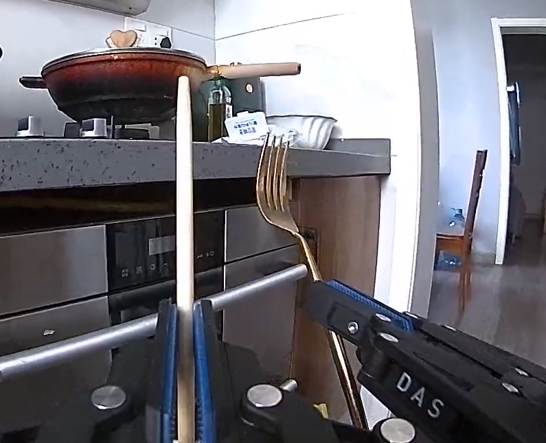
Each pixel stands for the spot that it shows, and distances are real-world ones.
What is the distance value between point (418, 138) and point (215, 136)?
51.4 cm

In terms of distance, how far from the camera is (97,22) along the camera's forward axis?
37.42 inches

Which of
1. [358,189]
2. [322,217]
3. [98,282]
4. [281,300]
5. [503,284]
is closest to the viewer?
[98,282]

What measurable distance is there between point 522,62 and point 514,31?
1.30 metres

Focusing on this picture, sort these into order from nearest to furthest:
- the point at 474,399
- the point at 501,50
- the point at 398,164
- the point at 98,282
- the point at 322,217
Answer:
the point at 474,399
the point at 98,282
the point at 322,217
the point at 398,164
the point at 501,50

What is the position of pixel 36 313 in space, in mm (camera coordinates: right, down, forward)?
(-218, 89, 345)

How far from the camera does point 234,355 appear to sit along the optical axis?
0.312ft

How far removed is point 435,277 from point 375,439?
3.08m

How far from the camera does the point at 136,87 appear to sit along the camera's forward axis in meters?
0.66

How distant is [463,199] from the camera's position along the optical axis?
3347mm

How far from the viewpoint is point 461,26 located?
3110 millimetres

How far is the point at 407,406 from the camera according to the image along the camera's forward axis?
0.427 ft

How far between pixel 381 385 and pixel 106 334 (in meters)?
0.31

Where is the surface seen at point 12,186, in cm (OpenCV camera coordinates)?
(-20.7, -2.8, 29.2)

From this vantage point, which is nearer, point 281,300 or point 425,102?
point 281,300

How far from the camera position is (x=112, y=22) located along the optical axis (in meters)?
0.99

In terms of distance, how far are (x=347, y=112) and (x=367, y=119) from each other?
2.40 inches

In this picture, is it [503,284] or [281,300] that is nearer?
[281,300]

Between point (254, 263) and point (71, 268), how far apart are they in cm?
30.6

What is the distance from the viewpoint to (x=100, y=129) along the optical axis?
697mm

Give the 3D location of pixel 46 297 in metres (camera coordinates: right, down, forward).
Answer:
(-0.211, 0.075, 0.354)

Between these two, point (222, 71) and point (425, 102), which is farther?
point (425, 102)

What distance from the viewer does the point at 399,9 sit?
0.98m
